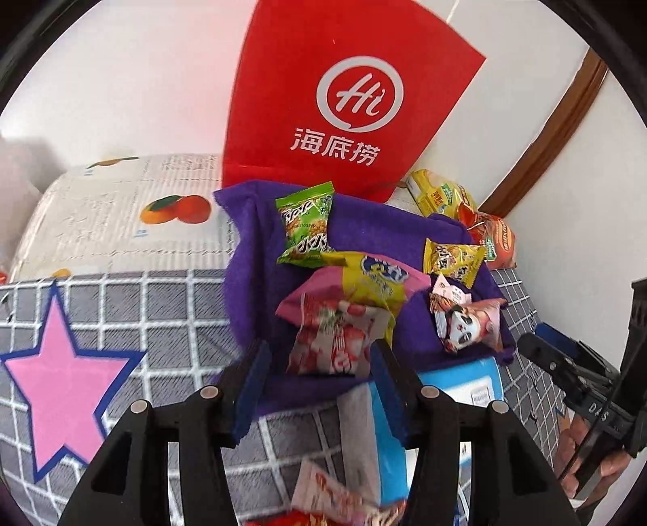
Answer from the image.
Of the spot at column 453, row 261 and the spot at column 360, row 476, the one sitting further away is the spot at column 453, row 261.
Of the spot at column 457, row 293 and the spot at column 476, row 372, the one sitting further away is the spot at column 457, row 293.
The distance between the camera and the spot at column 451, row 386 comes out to 16.0 centimeters.
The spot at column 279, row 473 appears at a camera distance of 14.1 centimeters.
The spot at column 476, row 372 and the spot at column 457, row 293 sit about 12.4 centimeters from each other.
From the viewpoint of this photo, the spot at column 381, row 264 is 18.5 centimeters away.
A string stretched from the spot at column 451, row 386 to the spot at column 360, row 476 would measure 9.6 centimeters.
